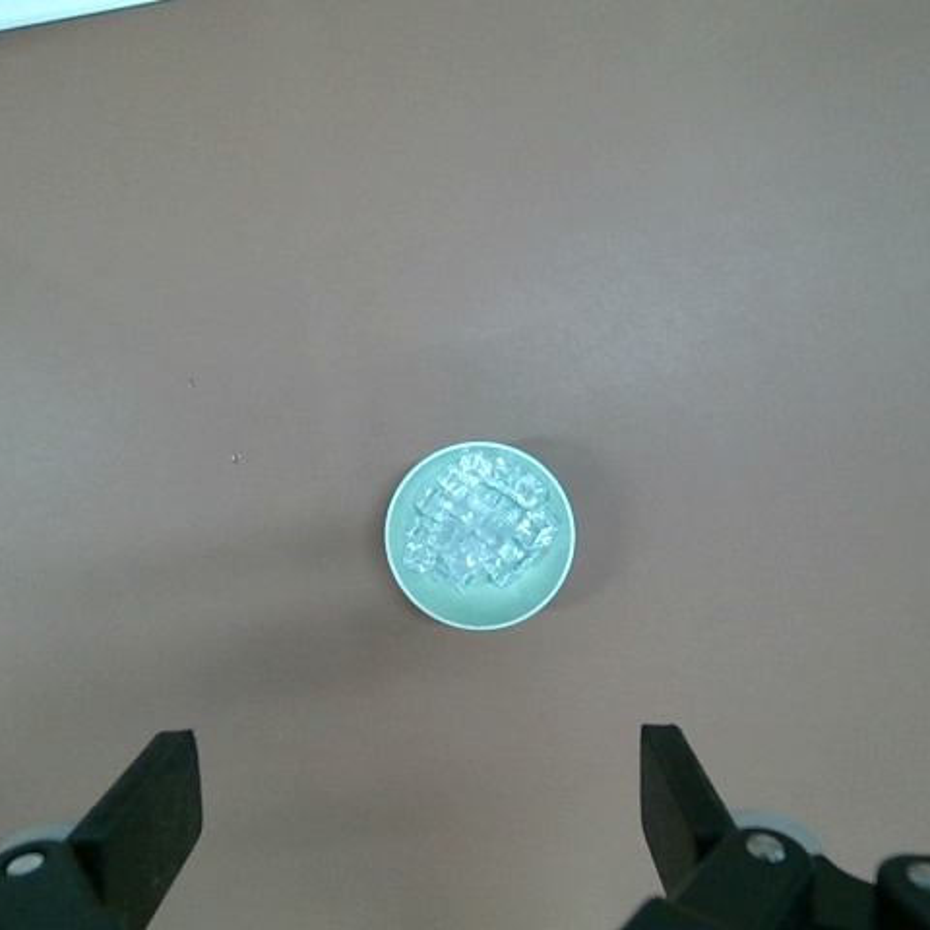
(1) Give the cubes's location relative to the fingertip point as (x, y, z) in m; axes follow the camera with x right, y down, z forward.
Solution: 0.018, -0.018, 0.390
